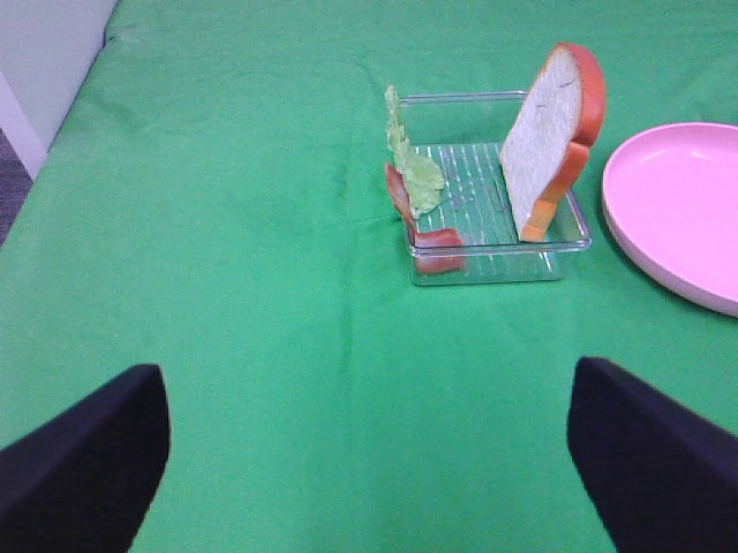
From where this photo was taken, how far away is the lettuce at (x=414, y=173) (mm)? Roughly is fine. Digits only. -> 510
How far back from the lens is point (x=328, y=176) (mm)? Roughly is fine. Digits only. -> 526
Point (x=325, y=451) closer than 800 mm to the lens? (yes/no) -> yes
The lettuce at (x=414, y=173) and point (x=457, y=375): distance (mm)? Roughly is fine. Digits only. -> 195
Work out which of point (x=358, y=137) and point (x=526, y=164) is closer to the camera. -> point (x=526, y=164)
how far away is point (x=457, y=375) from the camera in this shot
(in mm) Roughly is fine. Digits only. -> 395
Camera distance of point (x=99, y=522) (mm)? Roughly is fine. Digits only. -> 93
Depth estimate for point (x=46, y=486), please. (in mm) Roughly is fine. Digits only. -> 77
